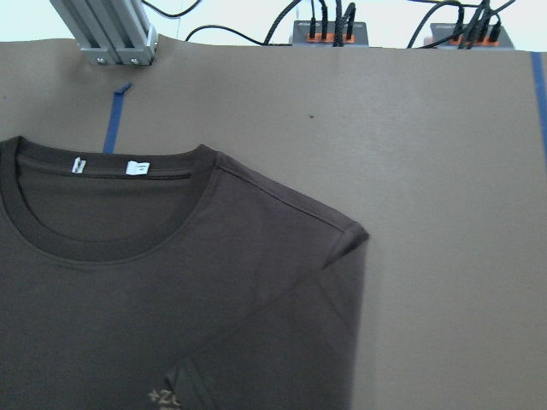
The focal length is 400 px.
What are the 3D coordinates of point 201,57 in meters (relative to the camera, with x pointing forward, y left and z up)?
(0.403, 0.075, 0.149)

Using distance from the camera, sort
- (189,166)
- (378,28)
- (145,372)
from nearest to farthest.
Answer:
1. (145,372)
2. (189,166)
3. (378,28)

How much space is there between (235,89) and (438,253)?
244mm

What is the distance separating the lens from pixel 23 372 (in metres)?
0.315

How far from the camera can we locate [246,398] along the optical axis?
1.008 feet

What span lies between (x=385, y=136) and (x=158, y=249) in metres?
0.233

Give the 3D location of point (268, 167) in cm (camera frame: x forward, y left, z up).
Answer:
(36.6, 0.5, 3.3)

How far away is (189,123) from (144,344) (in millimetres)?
203

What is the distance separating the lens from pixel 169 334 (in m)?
0.323

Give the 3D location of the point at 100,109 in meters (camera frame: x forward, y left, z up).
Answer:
(0.387, 0.171, 0.092)

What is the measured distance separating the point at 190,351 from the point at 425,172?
0.842ft

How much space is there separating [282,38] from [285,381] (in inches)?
16.60

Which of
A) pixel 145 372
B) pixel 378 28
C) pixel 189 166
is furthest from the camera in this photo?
pixel 378 28

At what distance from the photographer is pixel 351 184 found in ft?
1.181

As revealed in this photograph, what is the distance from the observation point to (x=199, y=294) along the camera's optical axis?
0.332 m

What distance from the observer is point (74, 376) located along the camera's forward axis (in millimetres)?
314

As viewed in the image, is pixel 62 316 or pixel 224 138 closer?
pixel 62 316

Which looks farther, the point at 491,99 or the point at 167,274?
the point at 491,99

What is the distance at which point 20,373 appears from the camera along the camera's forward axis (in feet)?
1.032

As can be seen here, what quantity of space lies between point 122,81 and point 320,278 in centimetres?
27.4

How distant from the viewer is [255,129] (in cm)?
37.8

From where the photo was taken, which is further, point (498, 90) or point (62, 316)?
point (498, 90)

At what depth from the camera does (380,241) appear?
13.52 inches
